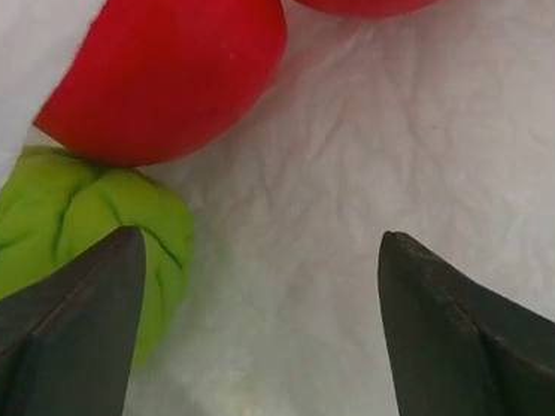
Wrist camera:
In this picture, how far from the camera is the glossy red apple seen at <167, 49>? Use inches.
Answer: The glossy red apple seen at <167, 49> sits 6.3 inches from the camera.
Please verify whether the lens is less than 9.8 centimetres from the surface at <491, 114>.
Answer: no
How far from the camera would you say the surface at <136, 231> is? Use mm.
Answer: The camera is separated from the surface at <136, 231> by 146 millimetres.
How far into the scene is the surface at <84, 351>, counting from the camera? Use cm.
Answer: From the viewpoint of this photo, the surface at <84, 351> is 10.5 centimetres away.
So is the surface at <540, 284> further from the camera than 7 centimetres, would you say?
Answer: yes
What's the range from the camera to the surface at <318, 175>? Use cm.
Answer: From the lens, the surface at <318, 175> is about 19.9 centimetres away.
